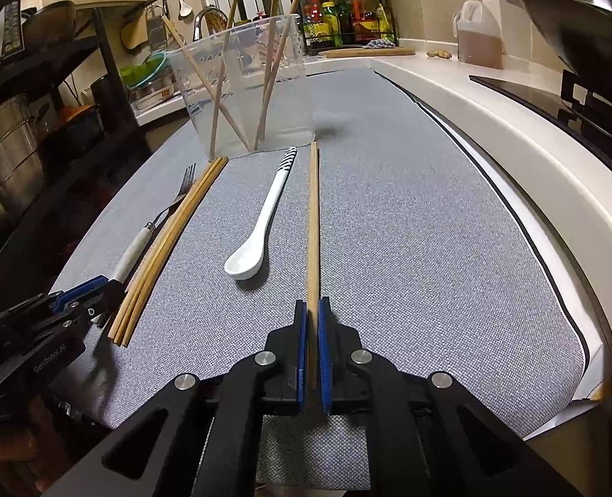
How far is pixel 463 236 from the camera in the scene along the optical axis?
0.146 meters

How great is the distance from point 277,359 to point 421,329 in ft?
0.240

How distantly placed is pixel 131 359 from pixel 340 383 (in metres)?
0.134

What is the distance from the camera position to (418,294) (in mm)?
127

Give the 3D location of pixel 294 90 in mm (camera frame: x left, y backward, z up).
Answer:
(13, -243, 170)

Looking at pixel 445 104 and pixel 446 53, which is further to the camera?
pixel 446 53

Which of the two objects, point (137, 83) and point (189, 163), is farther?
point (137, 83)

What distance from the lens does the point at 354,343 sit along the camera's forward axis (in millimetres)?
90

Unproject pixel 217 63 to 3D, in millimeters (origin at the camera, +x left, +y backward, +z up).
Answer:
(95, -213, 197)

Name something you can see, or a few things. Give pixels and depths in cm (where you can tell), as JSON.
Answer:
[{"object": "single chopstick", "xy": [313, 221], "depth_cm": 18.0}, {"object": "white spoon", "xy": [265, 218], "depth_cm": 18.6}, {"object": "spice rack", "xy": [345, 14]}]

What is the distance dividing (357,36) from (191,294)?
3.881 ft

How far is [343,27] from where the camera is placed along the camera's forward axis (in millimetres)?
815

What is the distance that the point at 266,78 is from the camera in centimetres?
23.2

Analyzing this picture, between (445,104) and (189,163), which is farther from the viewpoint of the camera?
(189,163)

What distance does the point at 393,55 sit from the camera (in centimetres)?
60.7

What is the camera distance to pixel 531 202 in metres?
0.142

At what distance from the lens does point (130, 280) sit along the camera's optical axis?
0.178m

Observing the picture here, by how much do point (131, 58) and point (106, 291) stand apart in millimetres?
1585
